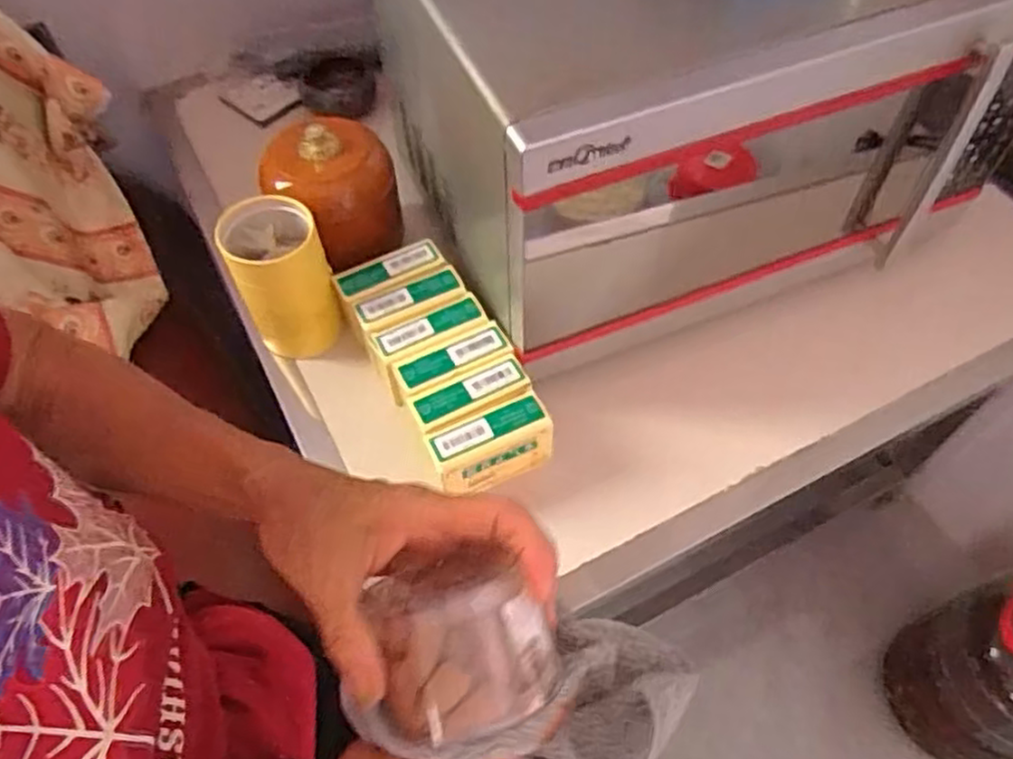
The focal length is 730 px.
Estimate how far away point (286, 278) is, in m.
0.651
